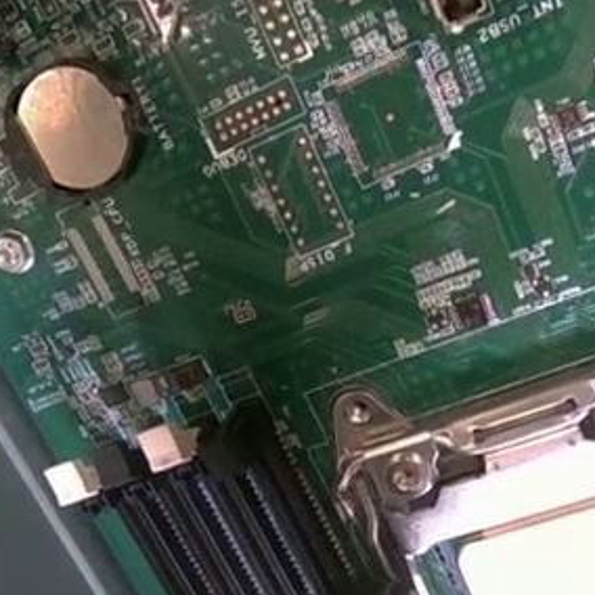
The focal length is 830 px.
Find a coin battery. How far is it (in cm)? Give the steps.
Location: (74, 128)
Endpoints: (44, 70), (116, 178)
Size in pixels = √((116 − 44)² + (178 − 70)²) = 130 px
Real size ≈ 2.0 cm
Depth = focal length × real size ÷ size in pixels = 830 × 2.0 ÷ 130 = 12.8 cm
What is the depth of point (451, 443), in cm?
14.6
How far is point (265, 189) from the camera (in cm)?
13.9
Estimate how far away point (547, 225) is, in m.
0.133
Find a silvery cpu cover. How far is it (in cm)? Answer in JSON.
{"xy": [560, 432], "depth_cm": 14.0}
